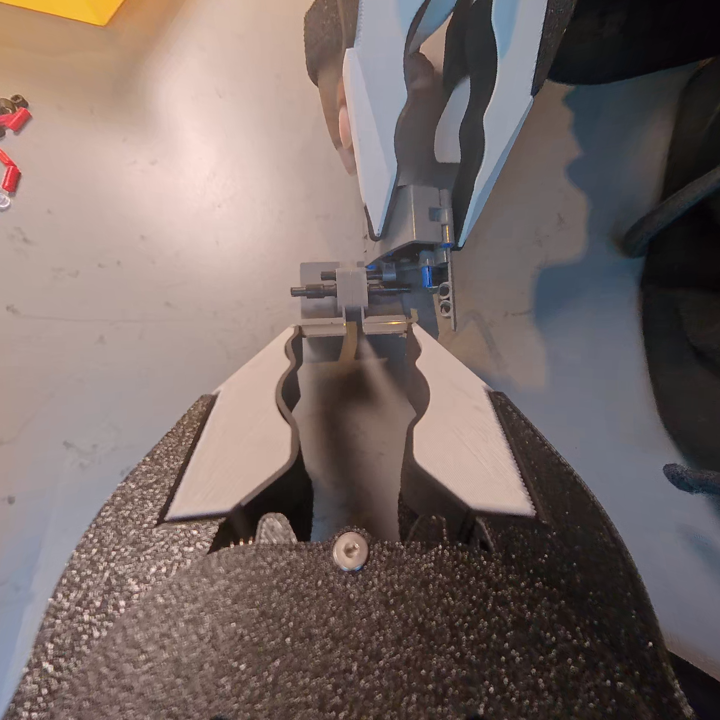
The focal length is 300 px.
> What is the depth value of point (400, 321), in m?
0.146 metres.
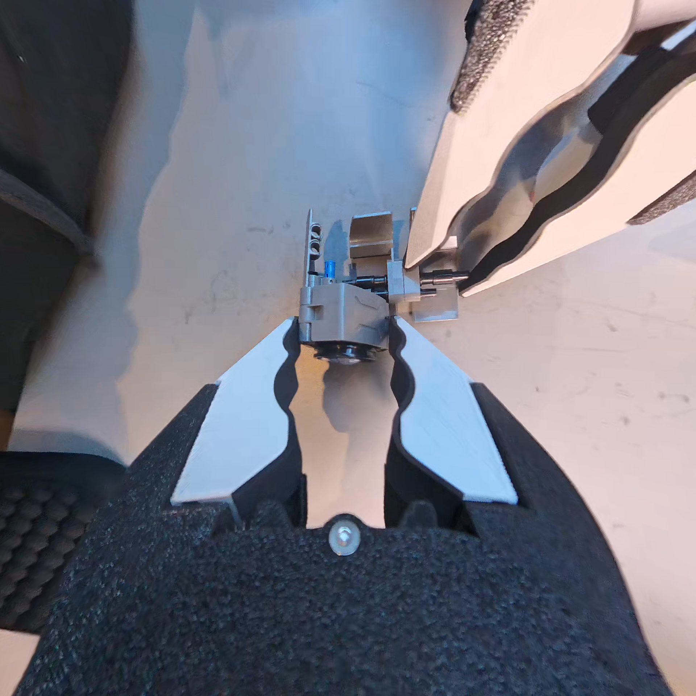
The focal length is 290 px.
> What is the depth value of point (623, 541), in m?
0.151 metres.
